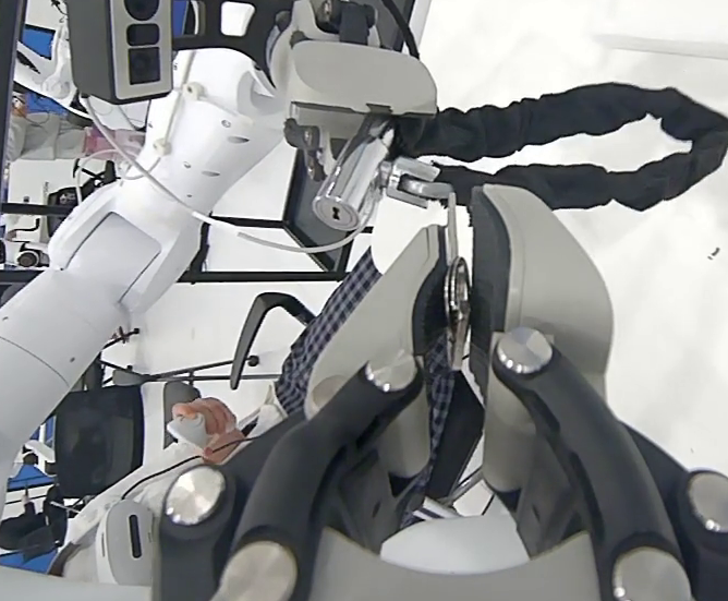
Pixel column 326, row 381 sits 9.3 centimetres from the camera.
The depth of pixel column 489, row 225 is 11.1 centimetres.
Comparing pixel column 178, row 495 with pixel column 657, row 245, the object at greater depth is pixel column 657, row 245.
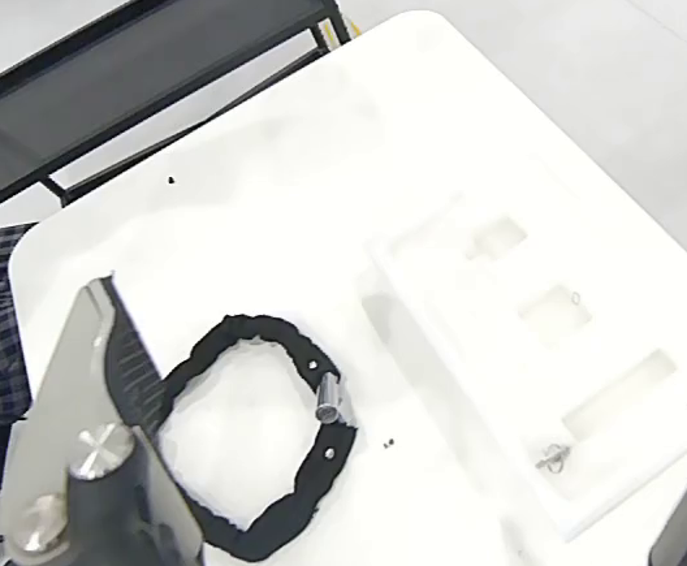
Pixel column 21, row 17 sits 214.5 centimetres from the camera.
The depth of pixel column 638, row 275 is 47.8 centimetres.
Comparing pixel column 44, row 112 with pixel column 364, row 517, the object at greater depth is pixel column 44, row 112.
